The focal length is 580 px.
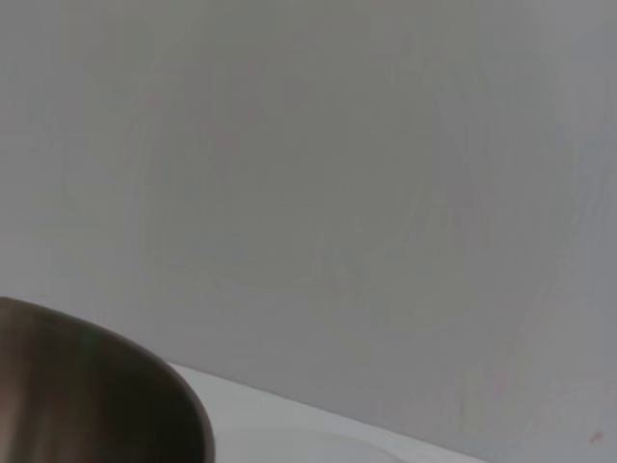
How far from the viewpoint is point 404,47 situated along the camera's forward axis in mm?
368

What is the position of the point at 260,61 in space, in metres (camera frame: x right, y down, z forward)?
(-0.036, -0.114, 0.391)

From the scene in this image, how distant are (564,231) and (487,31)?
132 millimetres

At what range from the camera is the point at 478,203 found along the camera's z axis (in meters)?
0.377

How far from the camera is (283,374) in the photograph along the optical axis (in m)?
0.430

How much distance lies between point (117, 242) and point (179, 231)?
2.06 inches

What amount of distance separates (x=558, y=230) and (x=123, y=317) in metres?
0.318

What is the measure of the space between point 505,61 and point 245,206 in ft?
0.636

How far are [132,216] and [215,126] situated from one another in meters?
0.094

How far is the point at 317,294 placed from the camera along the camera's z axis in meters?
0.413

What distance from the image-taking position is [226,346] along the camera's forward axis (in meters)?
0.437

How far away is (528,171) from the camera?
0.367 m

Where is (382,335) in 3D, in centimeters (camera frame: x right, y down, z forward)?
(4.7, 7.2, 40.8)

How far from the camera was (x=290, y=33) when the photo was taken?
38.2 cm

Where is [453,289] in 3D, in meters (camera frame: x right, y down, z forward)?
(0.093, 0.038, 0.391)

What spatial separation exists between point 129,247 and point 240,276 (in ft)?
0.290

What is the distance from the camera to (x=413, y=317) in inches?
15.79

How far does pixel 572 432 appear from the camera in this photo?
0.391 metres
